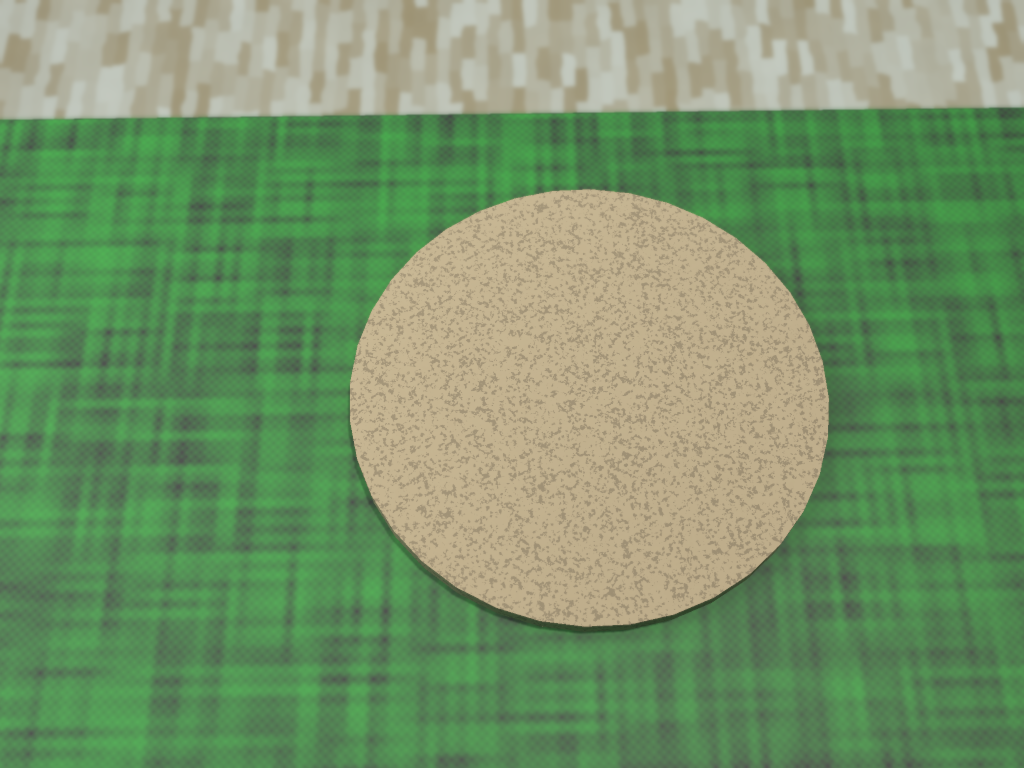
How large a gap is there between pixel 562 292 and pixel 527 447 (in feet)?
0.115

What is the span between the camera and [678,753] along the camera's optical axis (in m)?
0.220

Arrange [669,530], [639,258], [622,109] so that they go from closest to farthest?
[669,530] → [639,258] → [622,109]

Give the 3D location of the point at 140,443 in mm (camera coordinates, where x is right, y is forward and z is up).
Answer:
(-74, 245, -12)

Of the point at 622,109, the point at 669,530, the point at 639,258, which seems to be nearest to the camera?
the point at 669,530

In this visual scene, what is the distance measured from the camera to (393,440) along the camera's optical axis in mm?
241

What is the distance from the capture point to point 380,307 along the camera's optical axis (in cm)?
25.3

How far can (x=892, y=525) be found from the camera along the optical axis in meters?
0.237

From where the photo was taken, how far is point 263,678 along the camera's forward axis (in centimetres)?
22.6

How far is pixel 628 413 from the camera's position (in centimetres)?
24.3

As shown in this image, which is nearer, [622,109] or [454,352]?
[454,352]

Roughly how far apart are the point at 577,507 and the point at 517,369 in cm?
3.1

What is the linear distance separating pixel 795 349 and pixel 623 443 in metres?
0.041

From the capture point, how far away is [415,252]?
0.264 m

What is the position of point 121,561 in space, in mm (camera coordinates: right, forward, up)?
(-74, 235, -34)

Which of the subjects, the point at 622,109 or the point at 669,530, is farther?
the point at 622,109

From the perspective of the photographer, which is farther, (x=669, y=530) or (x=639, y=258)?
(x=639, y=258)

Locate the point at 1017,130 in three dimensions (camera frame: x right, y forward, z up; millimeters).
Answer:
(113, 276, 57)

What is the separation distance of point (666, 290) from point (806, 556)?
0.061 meters

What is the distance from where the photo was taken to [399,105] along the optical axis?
1.181m

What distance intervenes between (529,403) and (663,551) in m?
0.039

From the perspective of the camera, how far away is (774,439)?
0.241 m
